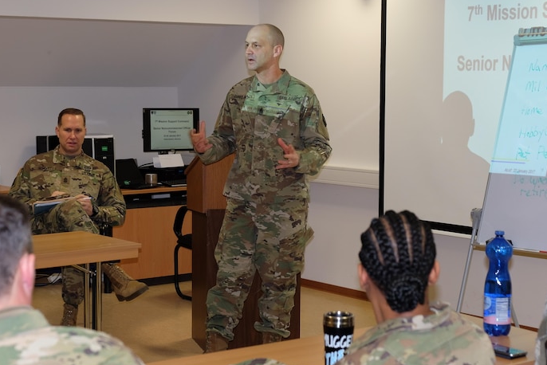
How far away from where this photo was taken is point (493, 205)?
3368 mm

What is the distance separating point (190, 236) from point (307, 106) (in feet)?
6.79

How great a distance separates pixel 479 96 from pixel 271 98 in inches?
48.6

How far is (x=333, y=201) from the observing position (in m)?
6.03

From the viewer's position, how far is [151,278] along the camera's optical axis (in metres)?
6.33

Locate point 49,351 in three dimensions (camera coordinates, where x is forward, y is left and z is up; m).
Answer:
(1.13, 0.32, -0.24)

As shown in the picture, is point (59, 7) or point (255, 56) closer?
point (255, 56)

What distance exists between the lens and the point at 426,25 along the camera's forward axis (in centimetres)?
478

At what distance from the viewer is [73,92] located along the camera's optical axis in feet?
22.8

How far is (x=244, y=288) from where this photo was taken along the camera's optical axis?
13.2ft

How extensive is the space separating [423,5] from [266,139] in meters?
1.57

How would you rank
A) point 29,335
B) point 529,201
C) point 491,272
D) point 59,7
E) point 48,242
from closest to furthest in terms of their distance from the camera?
point 29,335
point 491,272
point 529,201
point 48,242
point 59,7

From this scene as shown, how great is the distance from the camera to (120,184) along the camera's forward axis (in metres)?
6.50

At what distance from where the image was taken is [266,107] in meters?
3.96

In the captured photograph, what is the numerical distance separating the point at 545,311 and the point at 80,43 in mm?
5260

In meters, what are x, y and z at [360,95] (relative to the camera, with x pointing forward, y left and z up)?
(5.72, -0.65, 0.65)

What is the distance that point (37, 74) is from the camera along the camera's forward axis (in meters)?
6.61

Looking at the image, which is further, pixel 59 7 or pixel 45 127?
pixel 45 127

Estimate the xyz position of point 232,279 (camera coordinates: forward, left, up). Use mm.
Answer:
(3977, 210, -496)

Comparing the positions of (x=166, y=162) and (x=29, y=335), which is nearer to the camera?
(x=29, y=335)

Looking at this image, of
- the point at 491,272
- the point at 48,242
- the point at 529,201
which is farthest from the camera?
the point at 48,242

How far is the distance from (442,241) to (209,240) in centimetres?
166

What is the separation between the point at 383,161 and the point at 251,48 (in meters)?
1.52
